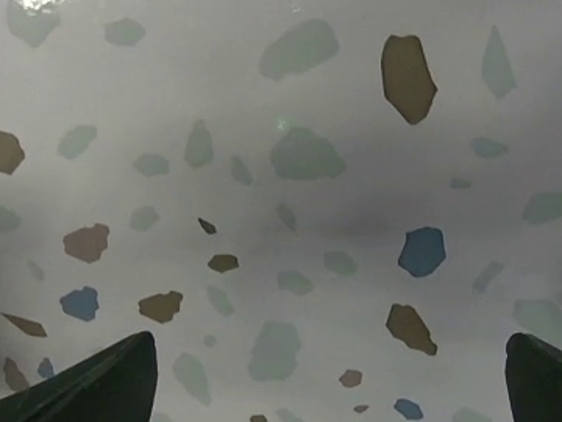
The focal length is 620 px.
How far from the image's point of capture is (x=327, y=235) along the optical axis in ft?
0.559

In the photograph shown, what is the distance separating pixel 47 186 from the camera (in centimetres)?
19.8

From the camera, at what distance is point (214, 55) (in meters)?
0.160

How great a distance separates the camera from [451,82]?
14.2 cm

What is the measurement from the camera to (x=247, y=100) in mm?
162

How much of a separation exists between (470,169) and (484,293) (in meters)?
0.035

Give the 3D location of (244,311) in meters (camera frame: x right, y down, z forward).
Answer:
(-0.011, 0.032, 0.192)

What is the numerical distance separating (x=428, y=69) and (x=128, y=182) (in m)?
0.093

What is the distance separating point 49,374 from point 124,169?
0.102 metres

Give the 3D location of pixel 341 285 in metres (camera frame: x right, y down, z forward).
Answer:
(0.017, 0.021, 0.176)

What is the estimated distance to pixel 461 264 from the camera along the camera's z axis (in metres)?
0.160

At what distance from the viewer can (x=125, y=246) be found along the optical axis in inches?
7.78

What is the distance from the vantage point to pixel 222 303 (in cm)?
19.4

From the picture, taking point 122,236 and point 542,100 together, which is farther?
point 122,236

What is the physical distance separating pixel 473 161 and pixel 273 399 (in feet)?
0.350

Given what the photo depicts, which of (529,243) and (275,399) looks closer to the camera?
(529,243)

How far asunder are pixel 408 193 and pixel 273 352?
0.072 meters

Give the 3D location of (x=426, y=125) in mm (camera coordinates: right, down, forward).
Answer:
(35, -20, 148)

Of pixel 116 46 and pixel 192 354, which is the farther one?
pixel 192 354

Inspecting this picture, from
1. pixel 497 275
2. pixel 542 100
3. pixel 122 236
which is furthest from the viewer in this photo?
pixel 122 236

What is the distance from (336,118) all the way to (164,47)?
48mm

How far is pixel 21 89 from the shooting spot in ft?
0.610

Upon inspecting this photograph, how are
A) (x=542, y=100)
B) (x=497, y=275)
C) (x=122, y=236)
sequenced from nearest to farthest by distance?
(x=542, y=100)
(x=497, y=275)
(x=122, y=236)
